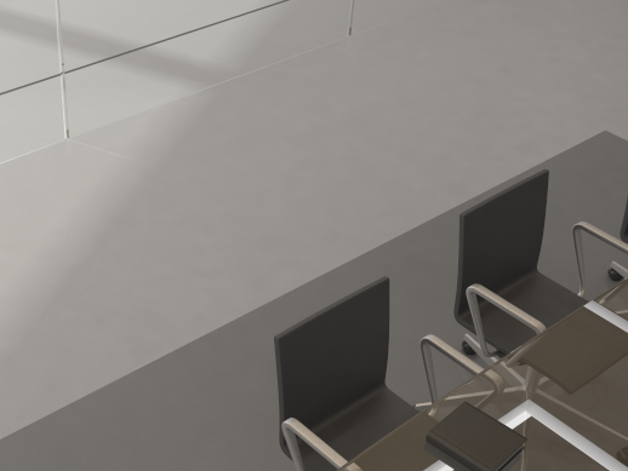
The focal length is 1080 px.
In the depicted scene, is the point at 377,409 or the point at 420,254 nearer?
the point at 377,409

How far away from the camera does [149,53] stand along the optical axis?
17.0ft

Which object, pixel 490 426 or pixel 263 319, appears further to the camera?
pixel 263 319

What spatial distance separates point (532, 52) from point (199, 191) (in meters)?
2.33

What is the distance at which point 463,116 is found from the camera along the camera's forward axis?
5.49 meters

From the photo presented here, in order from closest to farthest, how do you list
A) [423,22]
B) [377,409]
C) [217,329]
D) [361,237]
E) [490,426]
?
1. [490,426]
2. [377,409]
3. [217,329]
4. [361,237]
5. [423,22]

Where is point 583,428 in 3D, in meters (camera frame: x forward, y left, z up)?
(2.73, -0.67, -0.48)

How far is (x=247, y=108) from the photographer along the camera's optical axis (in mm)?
5417

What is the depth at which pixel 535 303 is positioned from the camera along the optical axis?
361 centimetres

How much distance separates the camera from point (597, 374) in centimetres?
290

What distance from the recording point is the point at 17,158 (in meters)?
4.89

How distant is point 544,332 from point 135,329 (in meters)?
1.62

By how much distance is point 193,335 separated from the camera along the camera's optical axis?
13.1ft

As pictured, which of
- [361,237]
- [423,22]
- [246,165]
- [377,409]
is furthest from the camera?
[423,22]

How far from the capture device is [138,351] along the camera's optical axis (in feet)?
12.7

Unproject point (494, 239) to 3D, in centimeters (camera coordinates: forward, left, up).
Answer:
(348, -57, -1)

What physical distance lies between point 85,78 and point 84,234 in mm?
895

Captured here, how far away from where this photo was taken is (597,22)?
21.4ft

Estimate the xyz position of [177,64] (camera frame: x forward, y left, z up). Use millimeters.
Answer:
(5332, 677, 847)

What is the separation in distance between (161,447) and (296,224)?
1411 mm

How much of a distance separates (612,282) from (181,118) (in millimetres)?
2174

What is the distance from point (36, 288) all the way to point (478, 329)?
1.77 m
